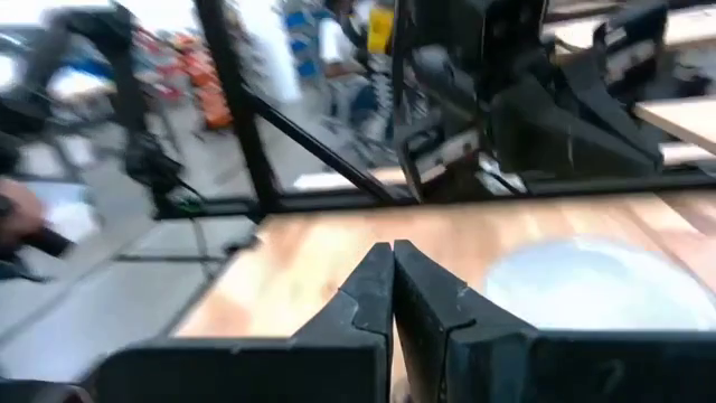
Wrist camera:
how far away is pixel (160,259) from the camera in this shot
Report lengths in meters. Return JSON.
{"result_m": 2.294}
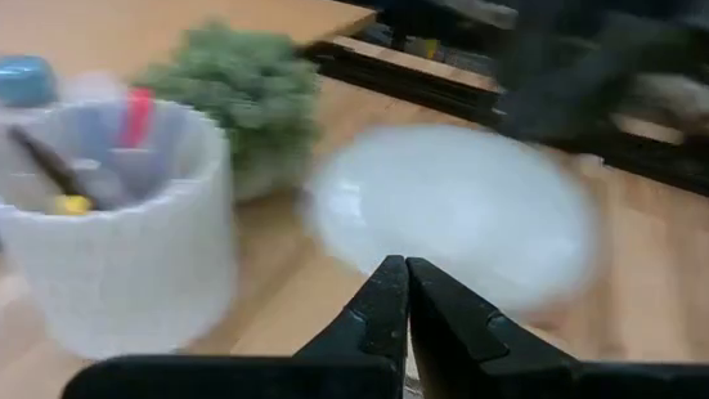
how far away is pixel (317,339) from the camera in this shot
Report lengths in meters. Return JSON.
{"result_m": 0.064}
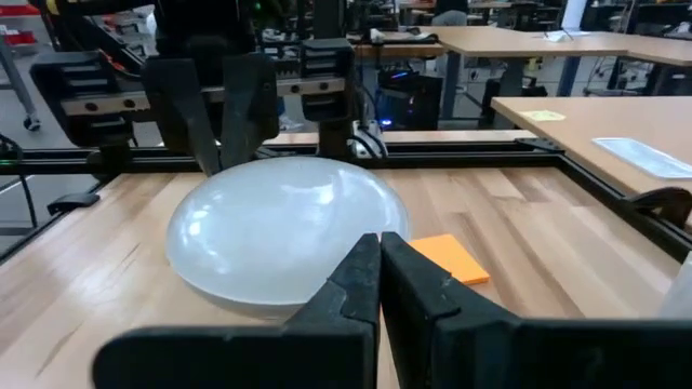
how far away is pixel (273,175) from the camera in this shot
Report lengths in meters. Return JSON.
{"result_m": 0.159}
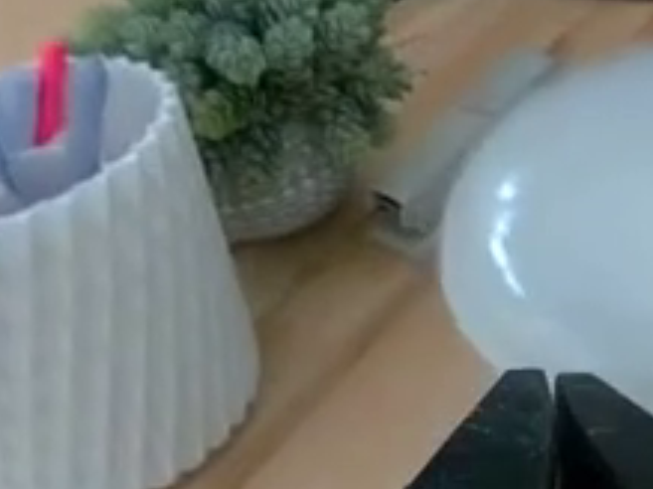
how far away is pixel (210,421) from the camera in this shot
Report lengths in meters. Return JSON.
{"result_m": 0.342}
